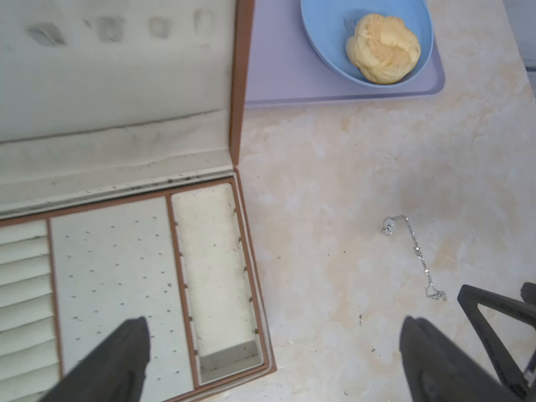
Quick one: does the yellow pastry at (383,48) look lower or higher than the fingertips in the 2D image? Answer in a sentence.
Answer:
The yellow pastry at (383,48) is higher in the 2D image.
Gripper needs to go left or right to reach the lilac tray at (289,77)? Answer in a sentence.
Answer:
Compared with the jaws, the lilac tray at (289,77) is off to the right.
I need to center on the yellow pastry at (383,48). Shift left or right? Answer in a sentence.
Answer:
To grasp the yellow pastry at (383,48), the jaws have to slide right.
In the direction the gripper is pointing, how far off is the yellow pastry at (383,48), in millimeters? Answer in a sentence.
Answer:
Looking down the gripper's axis, the fingertips are behind the yellow pastry at (383,48) by 332 millimeters.
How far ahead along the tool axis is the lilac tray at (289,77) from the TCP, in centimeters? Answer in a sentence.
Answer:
The forward distance from the fingertips along the gripper's axis to the lilac tray at (289,77) is 31.8 centimeters.
